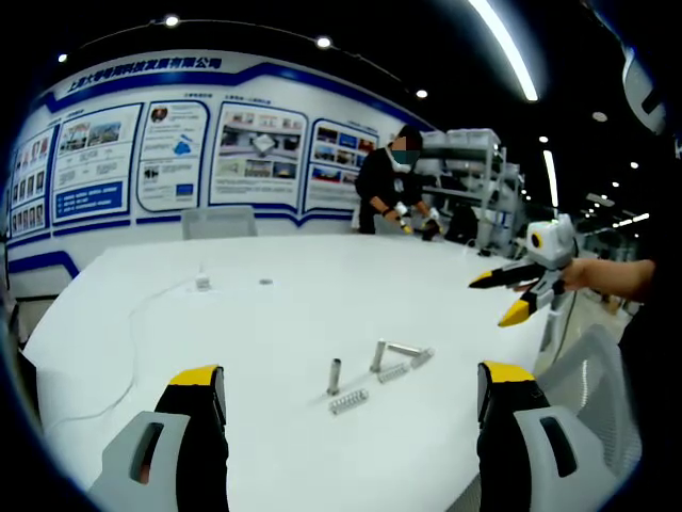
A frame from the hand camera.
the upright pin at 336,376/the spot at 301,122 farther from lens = The spot at 301,122
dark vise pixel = No dark vise in view
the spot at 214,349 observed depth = 0.298 m
